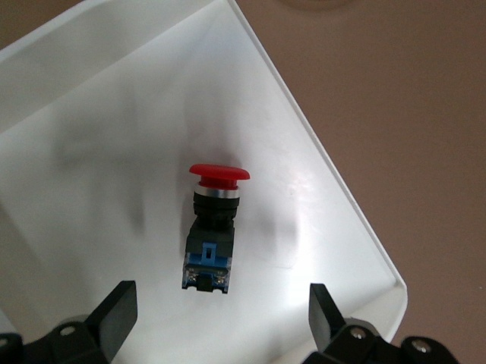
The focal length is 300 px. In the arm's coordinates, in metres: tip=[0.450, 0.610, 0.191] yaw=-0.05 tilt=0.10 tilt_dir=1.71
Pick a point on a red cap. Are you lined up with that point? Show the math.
Red cap: at (220, 177)
Spot straight below the gripper: (228, 274)
Offset right in the picture ~ -0.004 m
Offset up in the picture ~ 0.063 m
Picture right, in the arm's axes = (cos(yaw), sin(yaw)) = (cos(-0.05), sin(-0.05)) = (0.999, -0.050)
Picture up, in the arm's axes = (-sin(yaw), cos(yaw)) = (0.050, 0.999)
Move = offset right * picture right + offset up * picture up = -0.004 * (0.999, -0.050) + 0.063 * (0.050, 0.999) = (-0.001, 0.063) m
Goal = tip + move = (0.450, 0.610) + (-0.001, 0.063) = (0.449, 0.673) m
Distance to move = sqrt((-0.001)**2 + 0.063**2) = 0.063 m
Lined up (within 0.02 m)? 0.063 >= 0.02, so no
